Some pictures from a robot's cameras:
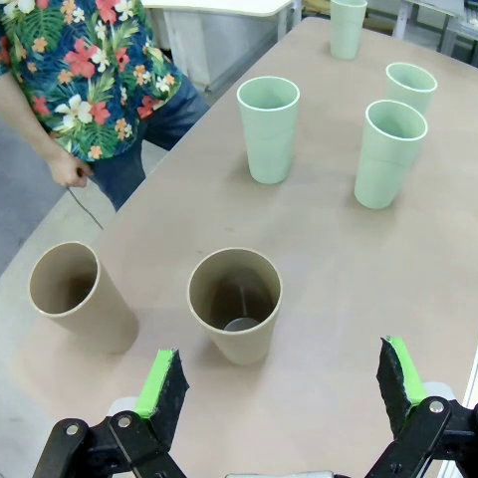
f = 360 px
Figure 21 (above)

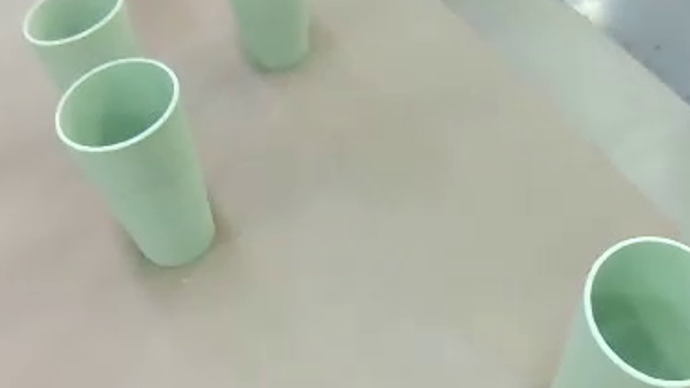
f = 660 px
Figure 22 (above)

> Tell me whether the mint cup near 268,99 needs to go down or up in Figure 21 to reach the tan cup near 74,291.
Down.
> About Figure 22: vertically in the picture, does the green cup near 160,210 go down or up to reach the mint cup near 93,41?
Up.
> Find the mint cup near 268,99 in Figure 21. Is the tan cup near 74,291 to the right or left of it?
Left.
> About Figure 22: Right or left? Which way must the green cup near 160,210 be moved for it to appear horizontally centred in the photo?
Right.
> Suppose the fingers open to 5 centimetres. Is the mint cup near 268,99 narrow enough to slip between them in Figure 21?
No.
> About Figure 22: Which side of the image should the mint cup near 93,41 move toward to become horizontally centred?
Right.
